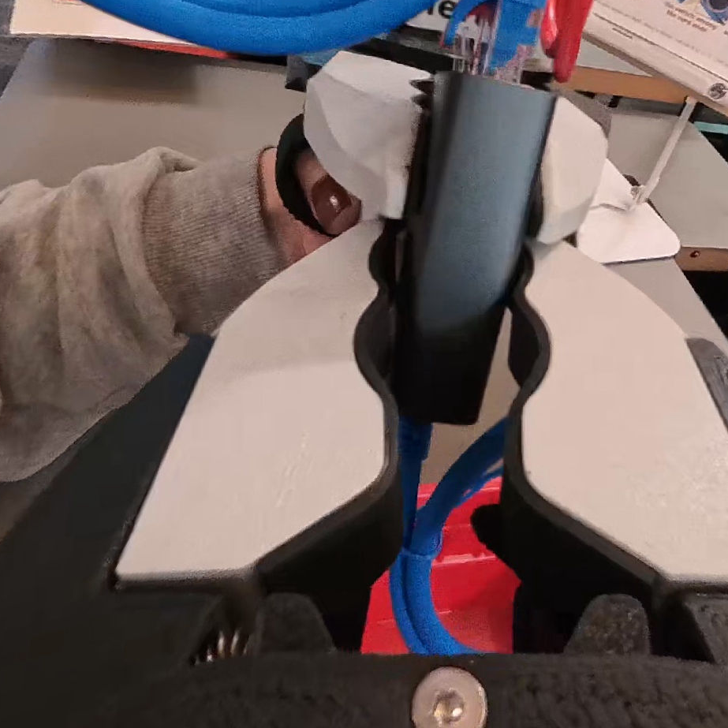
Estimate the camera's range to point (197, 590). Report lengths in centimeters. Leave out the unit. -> 7.0
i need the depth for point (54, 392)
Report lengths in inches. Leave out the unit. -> 12.5
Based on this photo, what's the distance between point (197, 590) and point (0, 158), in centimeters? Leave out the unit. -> 53.2
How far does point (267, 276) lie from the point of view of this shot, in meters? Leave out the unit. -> 0.273
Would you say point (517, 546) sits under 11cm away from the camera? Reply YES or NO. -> YES
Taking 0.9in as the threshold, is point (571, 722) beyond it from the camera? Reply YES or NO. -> YES
